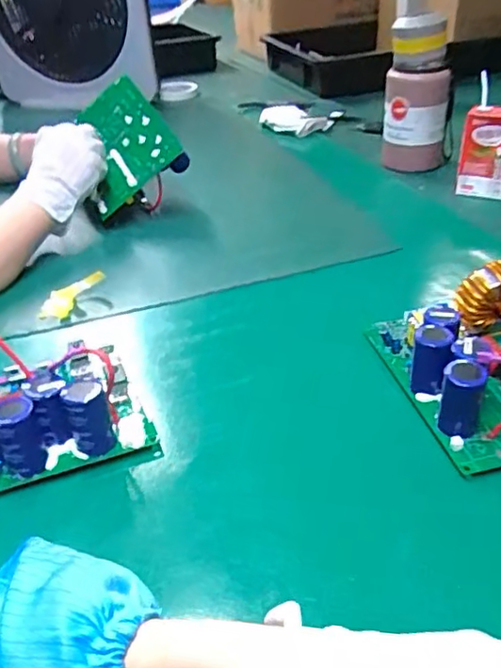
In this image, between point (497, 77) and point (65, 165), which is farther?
point (497, 77)

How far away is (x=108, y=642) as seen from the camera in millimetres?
243

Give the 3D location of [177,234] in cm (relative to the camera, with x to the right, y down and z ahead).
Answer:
(-9.6, -13.2, 80.6)

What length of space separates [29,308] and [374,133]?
725 mm

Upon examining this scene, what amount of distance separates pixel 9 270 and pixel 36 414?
316 millimetres

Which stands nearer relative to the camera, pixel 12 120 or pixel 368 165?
pixel 368 165

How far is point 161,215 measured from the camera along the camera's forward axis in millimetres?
846

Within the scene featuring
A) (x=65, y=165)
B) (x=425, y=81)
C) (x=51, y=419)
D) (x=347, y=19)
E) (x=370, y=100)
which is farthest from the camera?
(x=347, y=19)

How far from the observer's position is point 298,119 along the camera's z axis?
1.13 meters

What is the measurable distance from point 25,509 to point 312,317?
0.32 m

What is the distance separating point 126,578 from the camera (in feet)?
0.94

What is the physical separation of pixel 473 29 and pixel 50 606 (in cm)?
143.6

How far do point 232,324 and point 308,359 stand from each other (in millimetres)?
90

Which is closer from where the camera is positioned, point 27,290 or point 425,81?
point 27,290

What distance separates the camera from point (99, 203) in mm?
804

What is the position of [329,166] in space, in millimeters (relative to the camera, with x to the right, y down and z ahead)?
(132, -280, 1019)

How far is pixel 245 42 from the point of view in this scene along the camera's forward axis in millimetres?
2361

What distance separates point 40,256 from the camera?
0.75 metres

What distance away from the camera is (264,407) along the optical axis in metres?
0.54

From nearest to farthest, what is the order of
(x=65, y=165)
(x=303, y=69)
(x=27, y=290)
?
1. (x=27, y=290)
2. (x=65, y=165)
3. (x=303, y=69)

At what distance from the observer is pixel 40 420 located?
1.438ft

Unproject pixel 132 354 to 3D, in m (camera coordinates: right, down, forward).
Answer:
(-0.111, 0.020, 0.566)

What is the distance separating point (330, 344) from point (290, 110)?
2.393 ft
